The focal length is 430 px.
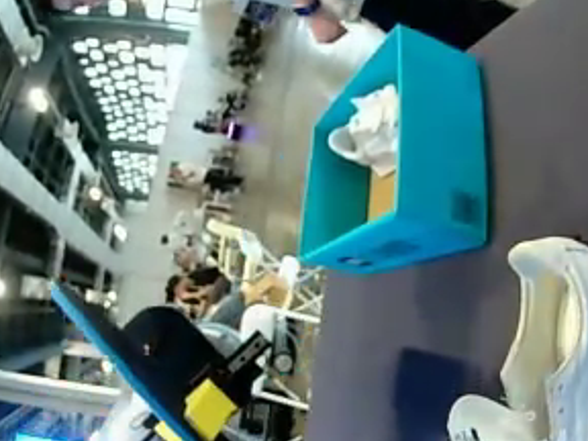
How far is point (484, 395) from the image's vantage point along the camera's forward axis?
0.44m

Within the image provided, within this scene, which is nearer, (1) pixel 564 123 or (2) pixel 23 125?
(1) pixel 564 123

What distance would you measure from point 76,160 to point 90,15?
278.1cm

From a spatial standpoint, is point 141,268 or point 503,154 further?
point 141,268

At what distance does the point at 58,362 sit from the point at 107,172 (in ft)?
11.66

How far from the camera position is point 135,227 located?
23.581 feet

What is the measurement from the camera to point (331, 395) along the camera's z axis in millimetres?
872

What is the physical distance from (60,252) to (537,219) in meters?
7.99

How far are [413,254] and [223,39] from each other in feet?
24.87

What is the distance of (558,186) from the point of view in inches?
16.27

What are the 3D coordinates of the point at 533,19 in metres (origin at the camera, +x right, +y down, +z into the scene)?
(0.320, -0.299, 0.480)

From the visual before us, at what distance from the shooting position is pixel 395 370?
2.151 ft

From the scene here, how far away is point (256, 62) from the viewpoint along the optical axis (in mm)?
7618

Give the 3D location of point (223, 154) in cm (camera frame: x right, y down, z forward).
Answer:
(-119.2, -118.2, 737.1)

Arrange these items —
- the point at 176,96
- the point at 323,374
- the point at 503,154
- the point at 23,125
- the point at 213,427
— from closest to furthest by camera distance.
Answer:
the point at 213,427 < the point at 503,154 < the point at 323,374 < the point at 23,125 < the point at 176,96

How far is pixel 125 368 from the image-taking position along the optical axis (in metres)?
0.19

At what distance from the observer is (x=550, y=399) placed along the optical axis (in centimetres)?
23.9

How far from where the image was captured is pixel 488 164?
543mm

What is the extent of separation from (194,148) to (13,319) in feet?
14.63

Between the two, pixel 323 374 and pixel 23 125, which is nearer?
pixel 323 374

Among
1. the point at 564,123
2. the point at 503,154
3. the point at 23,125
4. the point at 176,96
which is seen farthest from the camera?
the point at 176,96

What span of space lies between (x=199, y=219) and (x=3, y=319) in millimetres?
3906

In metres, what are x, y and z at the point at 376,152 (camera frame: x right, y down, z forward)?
(0.140, -0.122, 0.729)
